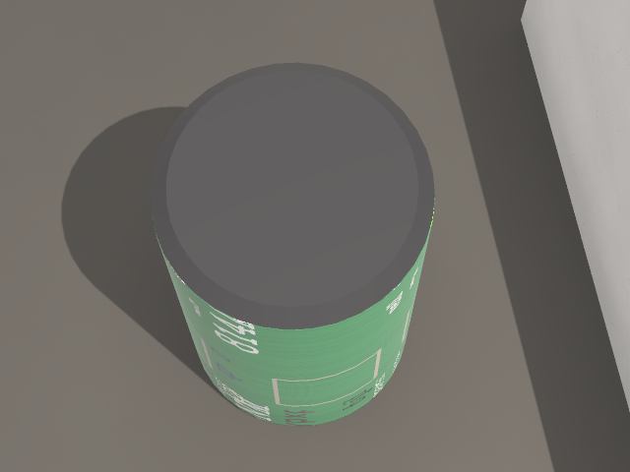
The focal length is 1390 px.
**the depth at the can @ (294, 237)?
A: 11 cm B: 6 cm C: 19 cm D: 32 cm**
D

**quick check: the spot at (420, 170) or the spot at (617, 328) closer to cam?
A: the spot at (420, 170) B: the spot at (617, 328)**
A

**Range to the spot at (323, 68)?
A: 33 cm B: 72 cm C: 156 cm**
A

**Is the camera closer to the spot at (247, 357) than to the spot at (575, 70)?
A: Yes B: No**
A

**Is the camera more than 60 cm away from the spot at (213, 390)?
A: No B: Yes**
A

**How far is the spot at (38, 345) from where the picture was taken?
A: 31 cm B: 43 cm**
B

